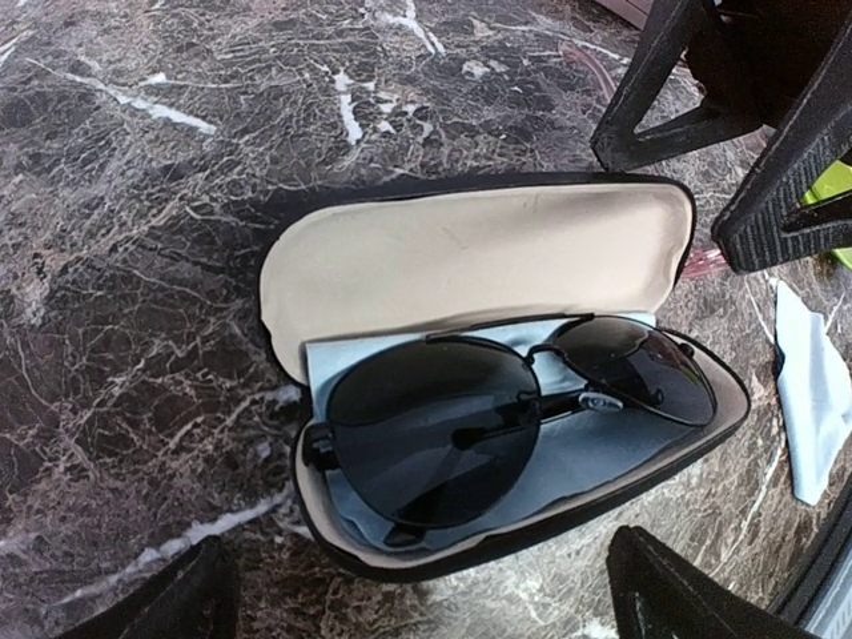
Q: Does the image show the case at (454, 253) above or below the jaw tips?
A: above
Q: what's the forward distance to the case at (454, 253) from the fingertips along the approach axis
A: 60 mm
